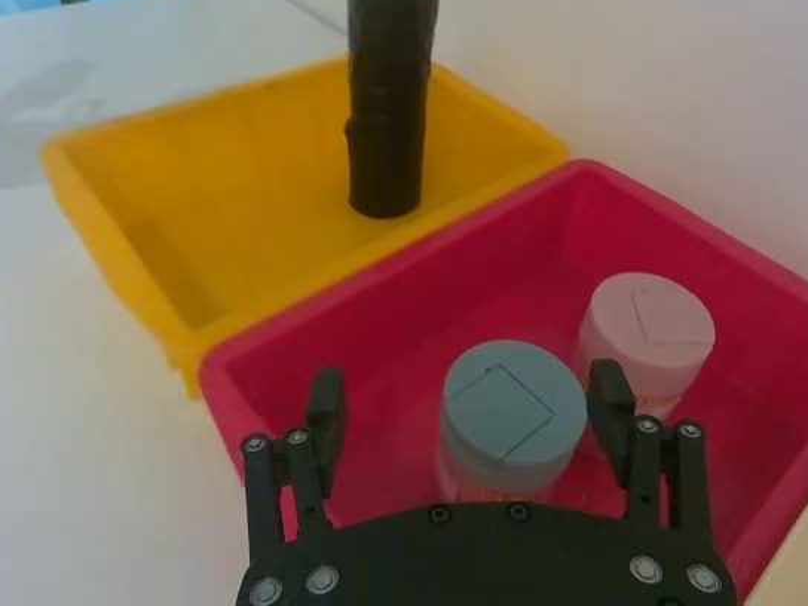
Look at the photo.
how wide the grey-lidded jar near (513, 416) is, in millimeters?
47 millimeters
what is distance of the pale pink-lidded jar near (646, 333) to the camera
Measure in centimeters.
22.8 centimeters
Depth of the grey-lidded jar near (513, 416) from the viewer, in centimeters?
19.5 centimeters
